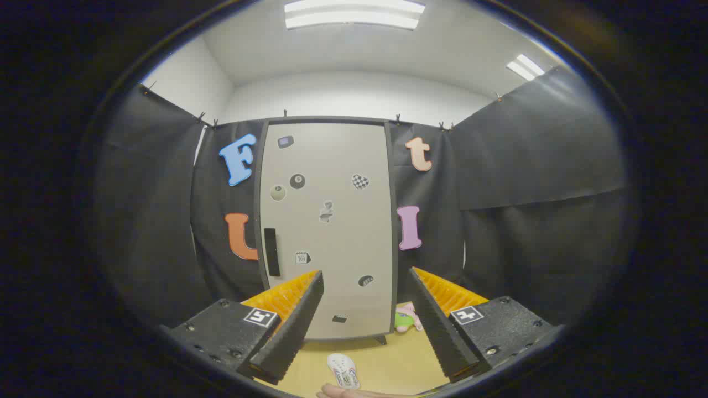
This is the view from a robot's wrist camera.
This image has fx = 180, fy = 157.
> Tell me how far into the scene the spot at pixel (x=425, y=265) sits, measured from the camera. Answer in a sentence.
It's 117.4 cm away.
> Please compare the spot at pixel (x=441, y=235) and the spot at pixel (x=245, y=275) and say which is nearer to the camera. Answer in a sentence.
That's the spot at pixel (x=245, y=275).
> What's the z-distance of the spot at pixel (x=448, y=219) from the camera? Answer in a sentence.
It's about 116.2 cm away.
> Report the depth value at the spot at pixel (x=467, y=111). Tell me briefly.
Estimated at 137.6 cm.
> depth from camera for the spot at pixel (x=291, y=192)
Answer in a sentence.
I'd say 42.3 cm.
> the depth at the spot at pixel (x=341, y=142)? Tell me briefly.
Close to 45.6 cm.
